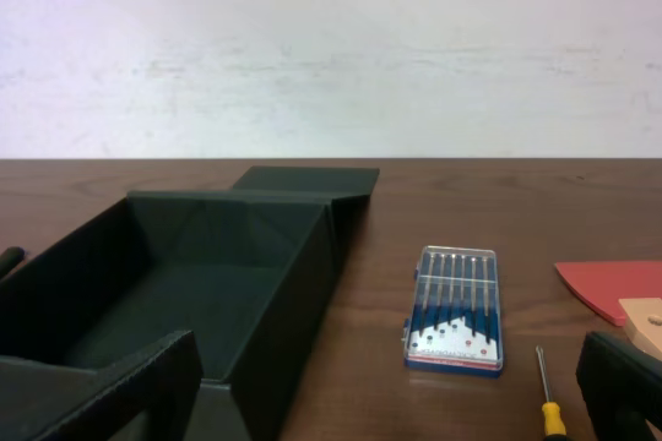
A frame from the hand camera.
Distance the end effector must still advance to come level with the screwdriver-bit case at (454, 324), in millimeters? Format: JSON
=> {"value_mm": 179}
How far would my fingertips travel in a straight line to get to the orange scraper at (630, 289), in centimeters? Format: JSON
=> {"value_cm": 31.0}
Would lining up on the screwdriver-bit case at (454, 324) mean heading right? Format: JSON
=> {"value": true}
